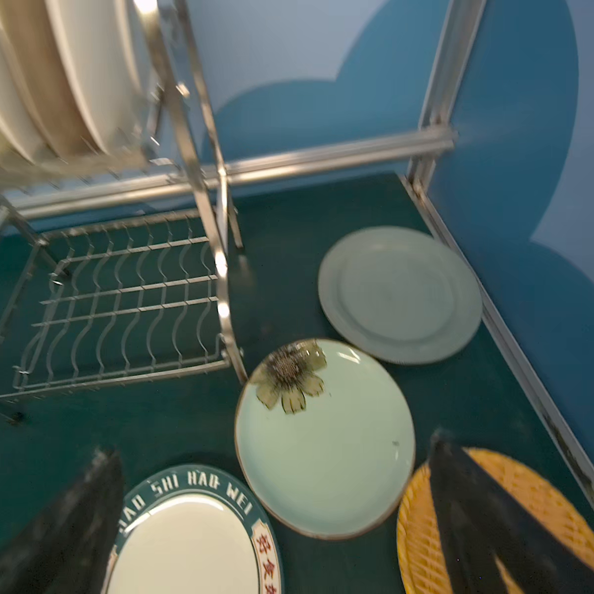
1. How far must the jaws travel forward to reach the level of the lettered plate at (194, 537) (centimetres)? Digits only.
14
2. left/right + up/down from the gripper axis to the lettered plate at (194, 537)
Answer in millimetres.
left 77 / down 290
